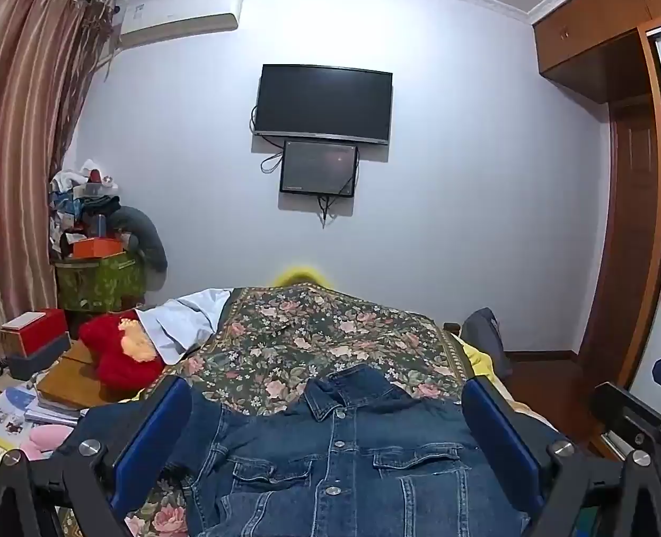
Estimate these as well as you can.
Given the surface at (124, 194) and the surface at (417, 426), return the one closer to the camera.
The surface at (417, 426)
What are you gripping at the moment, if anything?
Nothing that can be seen
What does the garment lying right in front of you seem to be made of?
It seems to be made of blue denim.
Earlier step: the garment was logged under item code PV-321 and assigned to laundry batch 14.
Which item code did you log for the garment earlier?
The garment was logged under item code PV-321.
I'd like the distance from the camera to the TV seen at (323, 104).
1.65 m
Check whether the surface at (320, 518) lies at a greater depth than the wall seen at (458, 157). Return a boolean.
False
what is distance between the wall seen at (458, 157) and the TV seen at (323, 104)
0.84 m
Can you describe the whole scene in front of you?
You are facing a bed with a dark floral cover, with a blue button-front garment spread out on it. A black screen hangs on the pale wall behind, with a smaller dark panel below it. Clutter is piled beside a curtain on the left, and there is brown woodwork on the right.
